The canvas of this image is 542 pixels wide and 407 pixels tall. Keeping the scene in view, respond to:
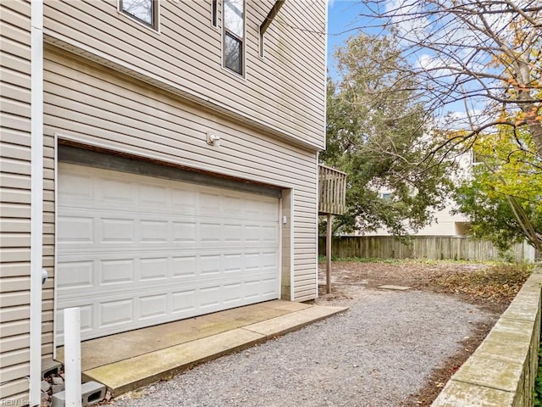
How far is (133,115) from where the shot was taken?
444 centimetres

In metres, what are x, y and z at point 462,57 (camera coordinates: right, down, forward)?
(2.25, -1.71, 4.35)

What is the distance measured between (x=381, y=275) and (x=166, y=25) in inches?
429

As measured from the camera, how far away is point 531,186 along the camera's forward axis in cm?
783

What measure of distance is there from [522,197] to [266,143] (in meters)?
5.90

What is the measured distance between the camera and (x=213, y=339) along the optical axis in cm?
462

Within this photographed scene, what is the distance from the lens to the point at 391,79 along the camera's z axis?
591 cm

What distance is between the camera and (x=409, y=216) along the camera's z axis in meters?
17.6

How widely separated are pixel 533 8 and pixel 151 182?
4.60 m

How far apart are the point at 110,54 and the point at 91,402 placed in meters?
3.41

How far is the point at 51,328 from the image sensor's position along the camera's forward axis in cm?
357

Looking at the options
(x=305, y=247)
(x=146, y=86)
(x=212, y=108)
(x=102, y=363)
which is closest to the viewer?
(x=102, y=363)

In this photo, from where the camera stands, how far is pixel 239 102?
5.88 m

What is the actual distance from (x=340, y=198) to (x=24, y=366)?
7131mm

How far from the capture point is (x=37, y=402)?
2.98m

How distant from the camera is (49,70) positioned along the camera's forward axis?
361cm

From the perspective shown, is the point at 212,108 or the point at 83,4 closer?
the point at 83,4

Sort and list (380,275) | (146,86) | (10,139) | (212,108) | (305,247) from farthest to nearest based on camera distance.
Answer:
(380,275) > (305,247) > (212,108) > (146,86) > (10,139)

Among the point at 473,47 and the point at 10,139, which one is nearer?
the point at 10,139

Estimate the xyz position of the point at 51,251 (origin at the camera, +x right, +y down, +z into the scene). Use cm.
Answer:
(-215, 47, 364)

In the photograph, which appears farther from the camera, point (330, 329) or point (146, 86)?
point (330, 329)

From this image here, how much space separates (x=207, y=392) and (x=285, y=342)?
1677 mm

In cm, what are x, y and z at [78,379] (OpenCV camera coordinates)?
(-151, 138, 291)
